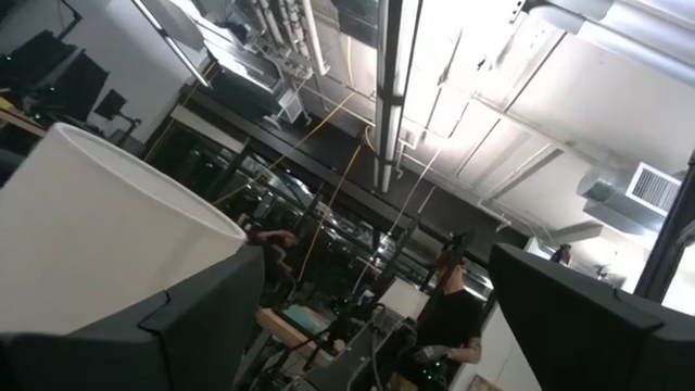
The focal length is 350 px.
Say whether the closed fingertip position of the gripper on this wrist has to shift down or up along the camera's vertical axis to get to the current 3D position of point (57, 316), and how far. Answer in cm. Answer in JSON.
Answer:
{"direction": "down", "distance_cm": 5.0}

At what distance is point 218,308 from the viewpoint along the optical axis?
0.076 m

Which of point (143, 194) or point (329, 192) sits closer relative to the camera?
point (143, 194)

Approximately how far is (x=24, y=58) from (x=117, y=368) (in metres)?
4.822

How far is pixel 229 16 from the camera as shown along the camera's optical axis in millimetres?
3870

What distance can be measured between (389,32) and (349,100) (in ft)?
9.166

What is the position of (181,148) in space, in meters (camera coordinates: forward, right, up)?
(5.385, -2.585, 0.783)

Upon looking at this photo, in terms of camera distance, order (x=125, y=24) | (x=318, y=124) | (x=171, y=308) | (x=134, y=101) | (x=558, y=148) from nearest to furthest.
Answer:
(x=171, y=308), (x=558, y=148), (x=125, y=24), (x=134, y=101), (x=318, y=124)

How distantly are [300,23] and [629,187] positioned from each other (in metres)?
3.261

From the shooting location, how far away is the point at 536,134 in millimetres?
3266

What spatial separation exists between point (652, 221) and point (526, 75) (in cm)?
156.4

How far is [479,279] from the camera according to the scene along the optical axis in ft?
16.201

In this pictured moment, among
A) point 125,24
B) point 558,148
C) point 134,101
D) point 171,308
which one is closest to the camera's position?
point 171,308

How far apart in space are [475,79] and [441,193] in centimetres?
256.6

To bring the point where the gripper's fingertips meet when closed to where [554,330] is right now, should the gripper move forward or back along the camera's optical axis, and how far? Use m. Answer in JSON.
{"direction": "back", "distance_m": 0.031}

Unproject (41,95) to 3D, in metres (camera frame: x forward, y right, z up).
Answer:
(3.585, -3.174, 1.073)

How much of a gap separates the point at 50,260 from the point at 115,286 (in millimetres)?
37

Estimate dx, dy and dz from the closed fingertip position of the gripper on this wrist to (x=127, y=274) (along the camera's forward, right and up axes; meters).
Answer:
(0.107, -0.148, -0.027)

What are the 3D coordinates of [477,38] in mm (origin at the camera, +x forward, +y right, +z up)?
(2575, 935, 1183)

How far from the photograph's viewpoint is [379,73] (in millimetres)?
2341

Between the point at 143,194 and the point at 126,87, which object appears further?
the point at 126,87

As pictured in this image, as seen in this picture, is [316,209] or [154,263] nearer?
[154,263]

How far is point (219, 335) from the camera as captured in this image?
0.255 feet

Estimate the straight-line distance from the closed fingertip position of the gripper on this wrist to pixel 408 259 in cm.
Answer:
516.8

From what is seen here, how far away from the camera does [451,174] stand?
5.034 metres

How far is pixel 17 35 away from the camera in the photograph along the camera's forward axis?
3385mm

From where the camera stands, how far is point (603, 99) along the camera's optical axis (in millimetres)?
2567
